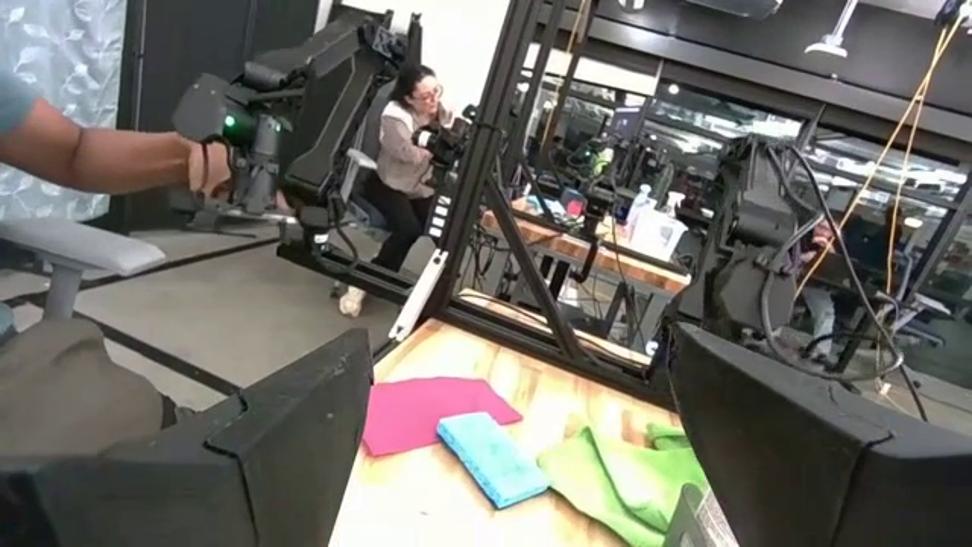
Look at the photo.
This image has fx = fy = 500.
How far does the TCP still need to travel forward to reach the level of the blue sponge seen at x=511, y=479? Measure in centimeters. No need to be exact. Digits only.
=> 25
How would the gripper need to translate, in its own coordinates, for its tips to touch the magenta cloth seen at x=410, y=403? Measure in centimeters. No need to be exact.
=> 9 to the left, 26 down, 35 forward
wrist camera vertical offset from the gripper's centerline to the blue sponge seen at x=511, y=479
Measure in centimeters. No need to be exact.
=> 27 down
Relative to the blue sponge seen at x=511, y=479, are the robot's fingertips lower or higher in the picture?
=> higher
